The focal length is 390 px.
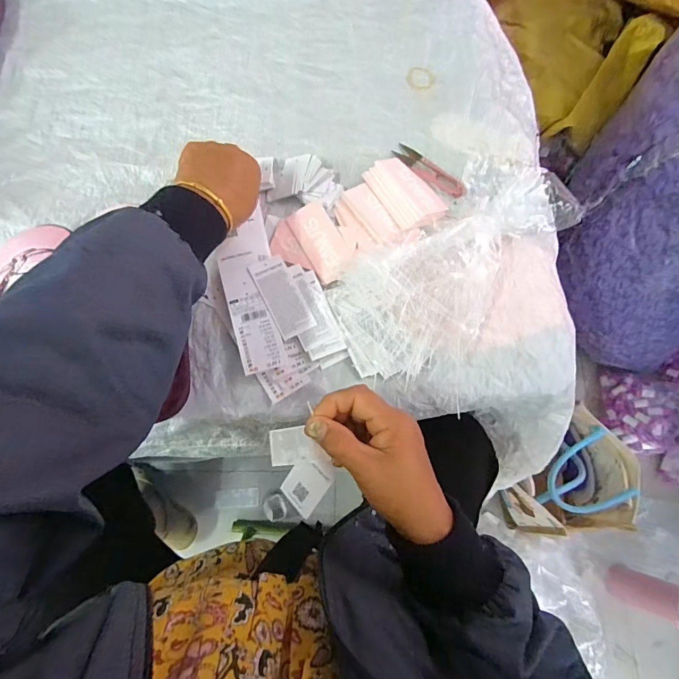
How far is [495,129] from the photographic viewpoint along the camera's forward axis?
49.3 centimetres

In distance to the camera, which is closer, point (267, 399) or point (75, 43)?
point (267, 399)

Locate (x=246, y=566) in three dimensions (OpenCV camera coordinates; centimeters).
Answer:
(-8.6, 20.8, 36.3)

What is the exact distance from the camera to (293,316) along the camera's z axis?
41.3cm

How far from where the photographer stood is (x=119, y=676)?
0.184 m

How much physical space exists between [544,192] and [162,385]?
0.424m

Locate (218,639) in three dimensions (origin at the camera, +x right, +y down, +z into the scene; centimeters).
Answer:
(-6.9, 17.0, 22.4)

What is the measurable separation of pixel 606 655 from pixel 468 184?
940mm

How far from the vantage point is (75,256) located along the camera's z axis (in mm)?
254

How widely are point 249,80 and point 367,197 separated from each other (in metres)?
0.249

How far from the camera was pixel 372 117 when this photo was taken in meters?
0.512

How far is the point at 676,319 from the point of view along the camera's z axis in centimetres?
75.4

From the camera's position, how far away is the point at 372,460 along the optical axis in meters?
0.296

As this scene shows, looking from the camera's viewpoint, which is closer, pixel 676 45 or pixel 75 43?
pixel 75 43

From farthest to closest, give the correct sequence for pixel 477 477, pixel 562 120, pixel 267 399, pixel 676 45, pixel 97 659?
pixel 562 120
pixel 676 45
pixel 477 477
pixel 267 399
pixel 97 659

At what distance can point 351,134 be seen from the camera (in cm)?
50.7

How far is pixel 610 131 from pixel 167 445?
0.993 metres

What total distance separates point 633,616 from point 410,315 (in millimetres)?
911

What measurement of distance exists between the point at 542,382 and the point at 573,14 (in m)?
0.960

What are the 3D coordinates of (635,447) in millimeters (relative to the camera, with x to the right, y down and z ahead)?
(627, 228, 836)

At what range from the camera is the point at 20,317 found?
0.220 metres

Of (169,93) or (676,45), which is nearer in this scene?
(169,93)

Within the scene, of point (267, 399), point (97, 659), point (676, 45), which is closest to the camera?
point (97, 659)
